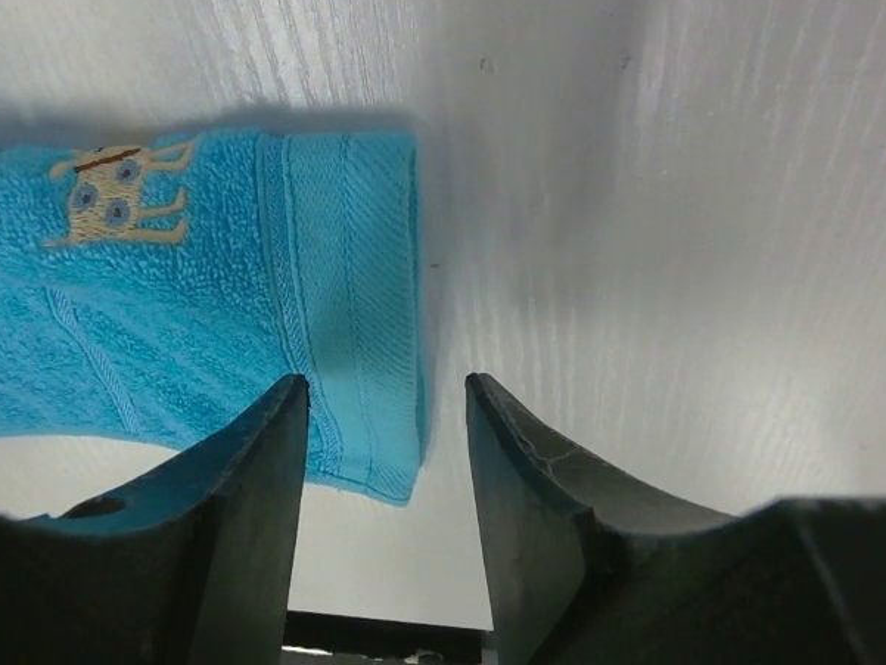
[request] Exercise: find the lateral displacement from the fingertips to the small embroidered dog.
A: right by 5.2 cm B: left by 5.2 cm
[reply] B: left by 5.2 cm
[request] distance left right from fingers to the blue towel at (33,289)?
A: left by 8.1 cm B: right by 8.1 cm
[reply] A: left by 8.1 cm
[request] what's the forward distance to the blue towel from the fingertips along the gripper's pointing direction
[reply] 1.5 cm.
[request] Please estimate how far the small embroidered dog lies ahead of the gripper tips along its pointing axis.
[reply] 1.8 cm.
